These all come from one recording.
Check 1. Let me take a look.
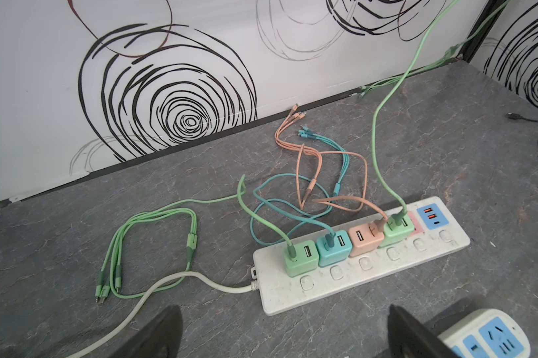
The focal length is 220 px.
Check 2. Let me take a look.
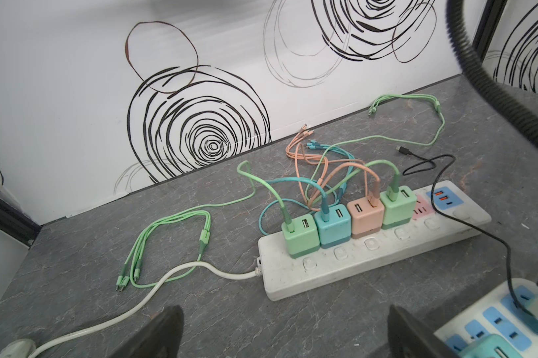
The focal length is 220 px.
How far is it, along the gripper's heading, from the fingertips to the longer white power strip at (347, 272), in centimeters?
Around 14.2 cm
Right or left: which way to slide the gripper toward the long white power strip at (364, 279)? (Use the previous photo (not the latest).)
Right
